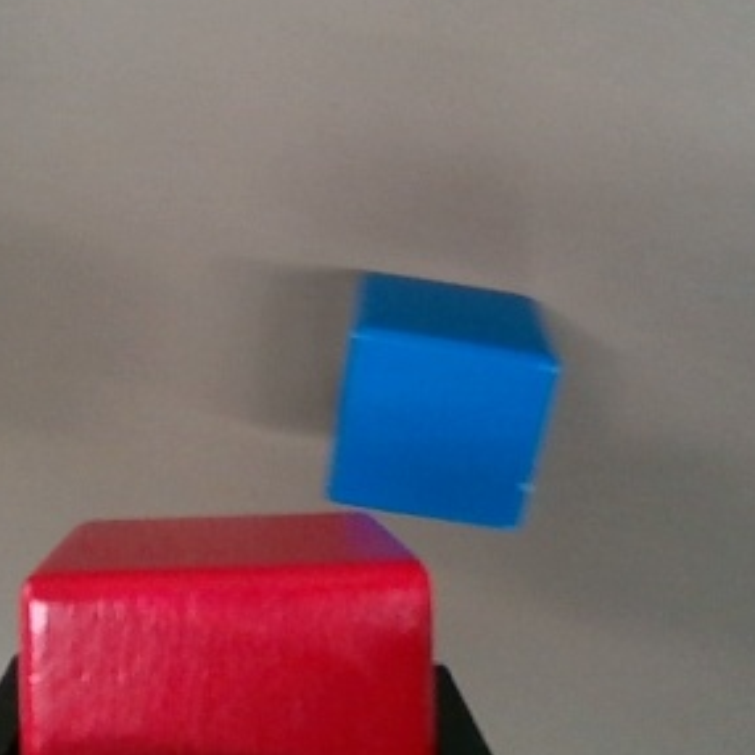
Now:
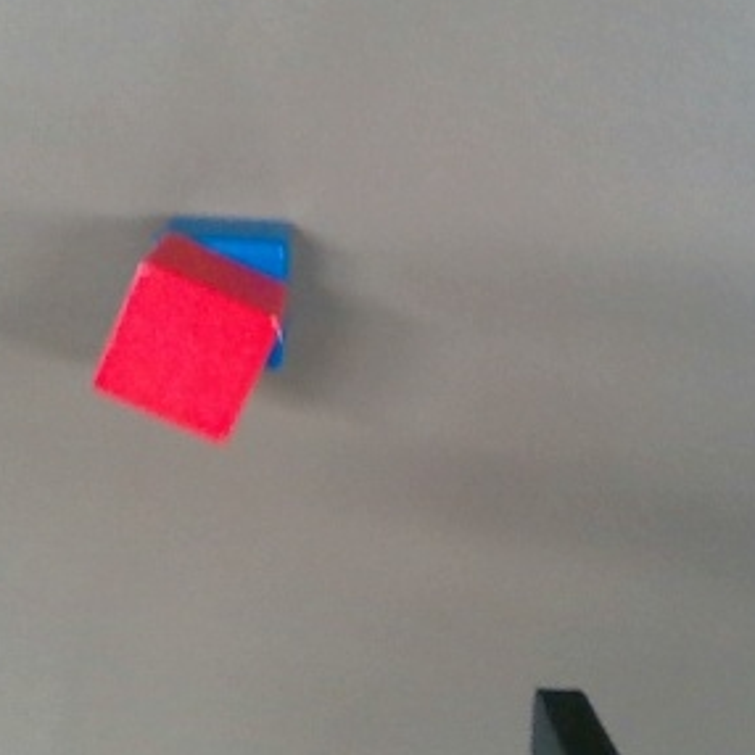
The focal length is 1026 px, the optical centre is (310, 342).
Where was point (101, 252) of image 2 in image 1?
[258, 309]
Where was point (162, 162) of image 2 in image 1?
[364, 190]
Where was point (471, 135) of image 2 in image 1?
out of view
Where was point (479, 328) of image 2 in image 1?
out of view
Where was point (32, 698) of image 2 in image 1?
out of view
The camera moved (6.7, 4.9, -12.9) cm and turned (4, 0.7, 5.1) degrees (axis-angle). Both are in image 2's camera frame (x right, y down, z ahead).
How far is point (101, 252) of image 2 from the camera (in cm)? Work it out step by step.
In image 1: (258, 309)
Lens distortion: small
Without the rotation = (258, 309) rotated by (-4, -0.7, -5.1) degrees = (246, 386)
Parallax in x = 246 − 101 = 145 px
Pixels from centre = 246 − 310 = -64 px
Depth = (focal length × move right − pixels from centre × move ahead) ÷ parallax = (1026 × 6.7 − (-64) × (-12.9)) ÷ 145 = (6874.2 − 825.6) ÷ 145 = 6048.6 ÷ 145 = 41.7 cm
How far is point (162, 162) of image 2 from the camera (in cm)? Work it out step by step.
In image 1: (364, 190)
Lens distortion: small
Without the rotation = (364, 190) rotated by (-4, -0.7, -5.1) degrees = (341, 259)
Parallax in x = 341 − 162 = 179 px
Pixels from centre = 341 − 310 = 31 px
Depth = (focal length × move right − pixels from centre × move ahead) ÷ parallax = (1026 × 6.7 − 31 × (-12.9)) ÷ 179 = (6874.2 − (-399.9)) ÷ 179 = 7274.1 ÷ 179 = 40.6 cm
